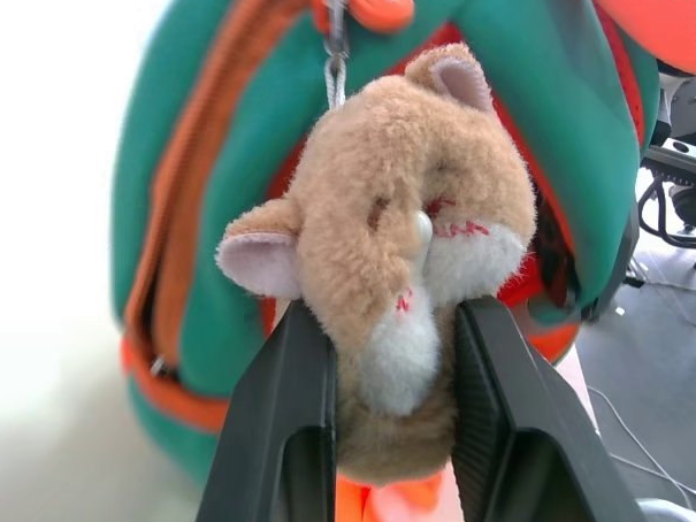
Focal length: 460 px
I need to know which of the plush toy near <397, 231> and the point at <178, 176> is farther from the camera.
The point at <178, 176>, by depth.

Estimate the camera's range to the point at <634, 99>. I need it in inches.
I'd estimate 5.1 inches.

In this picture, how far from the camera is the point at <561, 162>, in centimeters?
Close to 11.9 centimeters.

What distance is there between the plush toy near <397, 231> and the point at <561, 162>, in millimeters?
It comes to 73 millimeters.

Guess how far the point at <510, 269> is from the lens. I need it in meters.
0.081 meters from the camera.

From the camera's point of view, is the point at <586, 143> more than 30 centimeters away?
No

